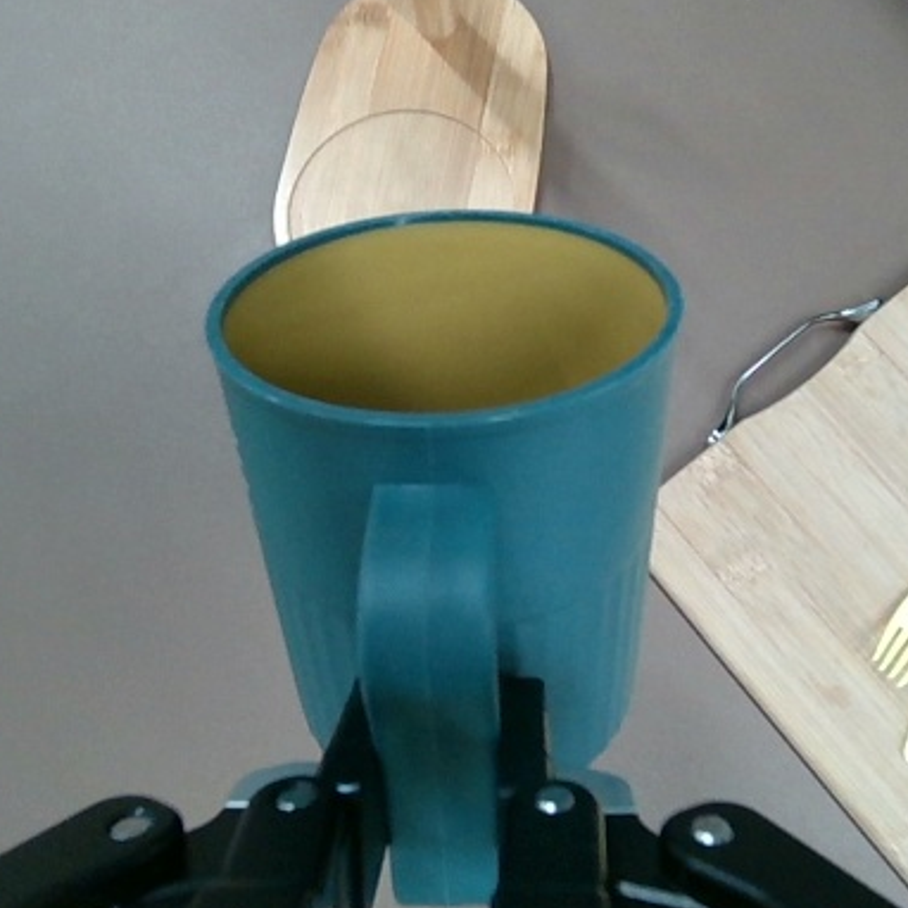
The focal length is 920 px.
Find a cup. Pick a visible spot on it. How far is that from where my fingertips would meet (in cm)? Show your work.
Where the fingertips would meet: at (446, 767), depth: about 16.4 cm
Cup: at (445, 374), depth: about 20.2 cm
Forward = object depth - fingertip depth = 20.2 - 16.4 = 3.8 cm
Right of the fingertips: about -0.2 cm
Down from the fingertips: about -7.2 cm
Total distance = sqrt(forward^2 + right^2 + down^2) = sqrt(3.8^2 + (-0.2)^2 + (-7.2)^2) = 8.1 cm
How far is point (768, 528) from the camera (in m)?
0.43
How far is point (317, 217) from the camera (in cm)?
48.6
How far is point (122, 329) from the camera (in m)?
0.48
